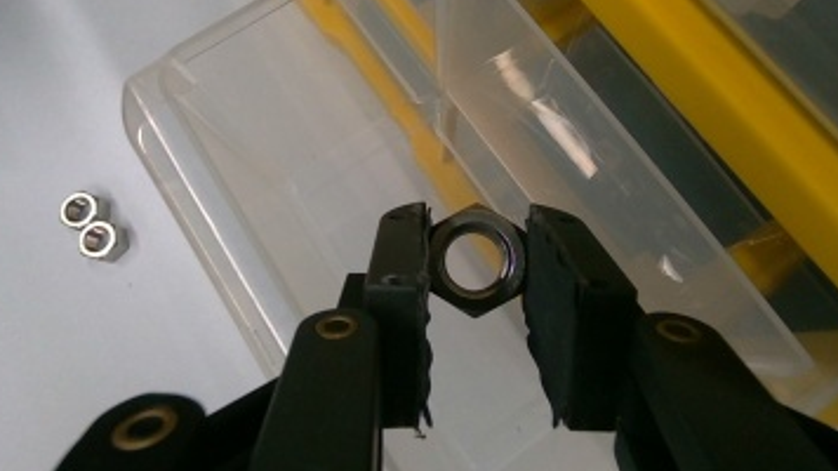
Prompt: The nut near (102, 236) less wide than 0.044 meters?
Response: yes

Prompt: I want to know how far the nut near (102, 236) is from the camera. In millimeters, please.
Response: 288

